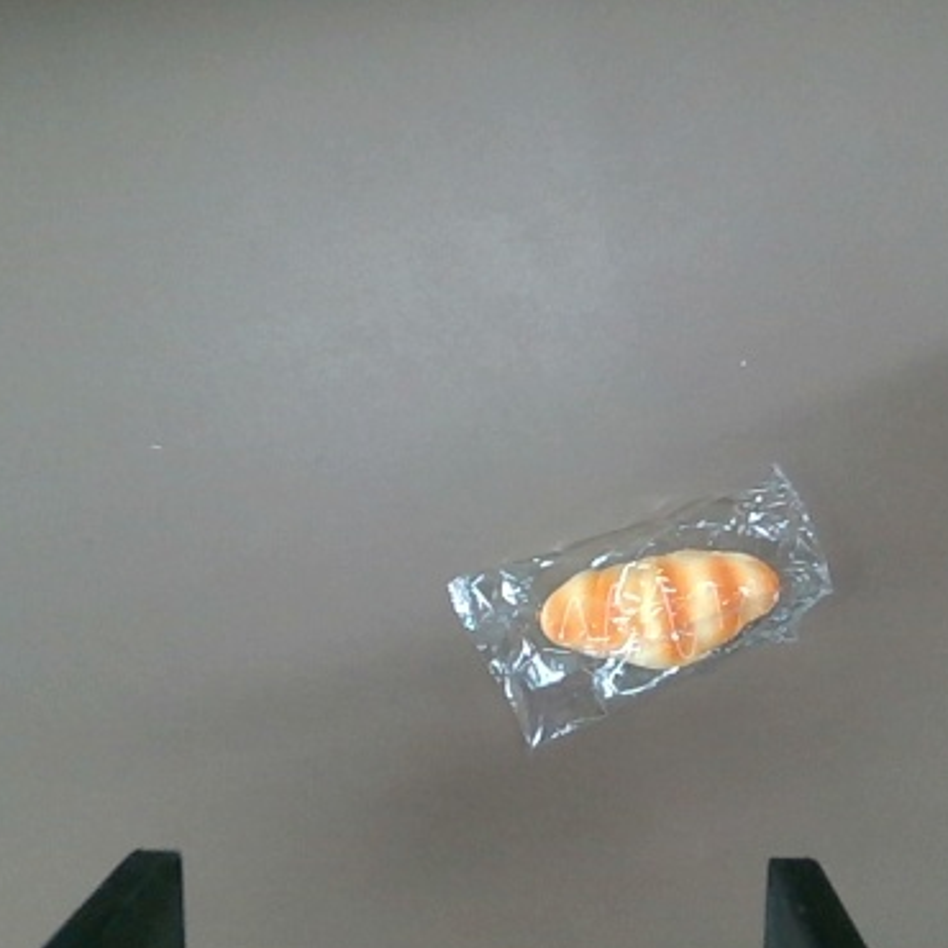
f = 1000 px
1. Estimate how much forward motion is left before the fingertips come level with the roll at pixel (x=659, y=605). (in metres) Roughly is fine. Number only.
0.37
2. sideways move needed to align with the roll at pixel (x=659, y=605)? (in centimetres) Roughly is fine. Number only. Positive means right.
+8
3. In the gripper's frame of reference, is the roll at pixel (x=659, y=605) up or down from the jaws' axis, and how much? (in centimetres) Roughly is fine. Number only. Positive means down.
+7
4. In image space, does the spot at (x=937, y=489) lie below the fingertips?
no
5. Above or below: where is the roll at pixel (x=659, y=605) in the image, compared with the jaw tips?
above
